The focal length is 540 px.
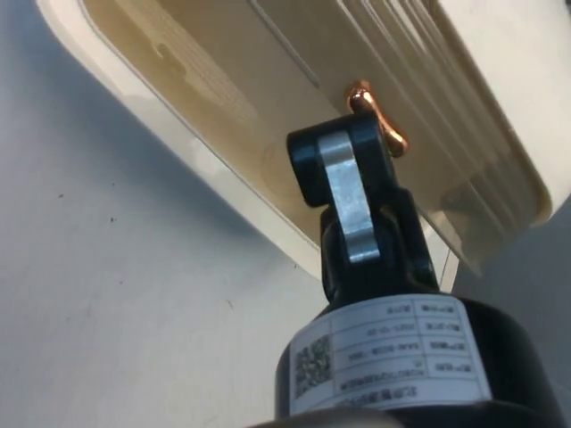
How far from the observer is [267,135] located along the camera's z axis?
499 millimetres

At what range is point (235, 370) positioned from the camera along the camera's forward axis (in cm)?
57.4

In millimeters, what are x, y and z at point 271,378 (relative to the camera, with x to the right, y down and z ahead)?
(-17, 170, 596)

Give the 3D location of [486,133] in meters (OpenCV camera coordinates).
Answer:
(0.104, -0.047, 0.285)

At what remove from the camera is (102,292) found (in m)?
0.49

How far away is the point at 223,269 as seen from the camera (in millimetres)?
534

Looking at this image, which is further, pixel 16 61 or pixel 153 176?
pixel 153 176

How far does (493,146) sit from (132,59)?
0.21 metres

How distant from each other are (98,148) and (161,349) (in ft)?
0.67

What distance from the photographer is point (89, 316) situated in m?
0.49

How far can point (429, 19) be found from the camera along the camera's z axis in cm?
24.3

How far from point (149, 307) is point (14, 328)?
0.11m

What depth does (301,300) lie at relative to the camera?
0.58 m

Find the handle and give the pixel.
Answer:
(382, 122)

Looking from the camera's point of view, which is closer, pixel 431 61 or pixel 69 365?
pixel 431 61

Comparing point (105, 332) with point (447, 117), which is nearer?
point (447, 117)

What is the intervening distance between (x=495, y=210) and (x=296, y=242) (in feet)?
0.46

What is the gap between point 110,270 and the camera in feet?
1.60
